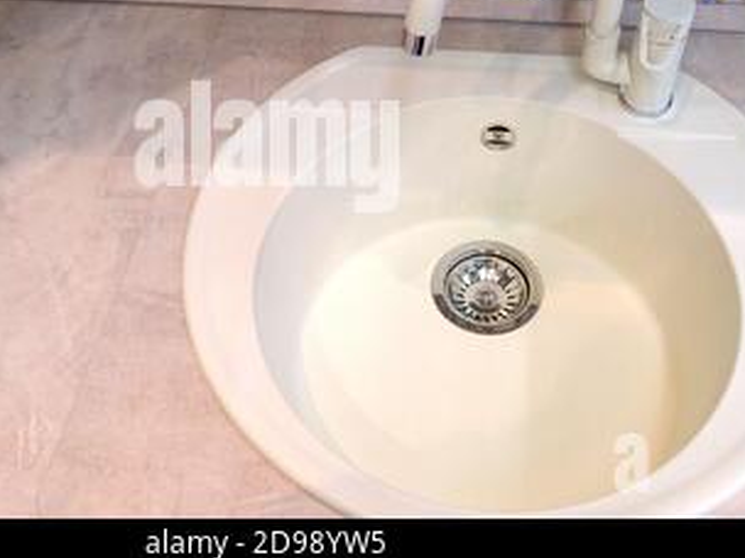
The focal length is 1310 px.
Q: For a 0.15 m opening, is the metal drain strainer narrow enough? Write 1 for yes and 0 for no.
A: 1
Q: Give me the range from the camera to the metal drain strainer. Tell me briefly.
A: The depth is 1.35 m.
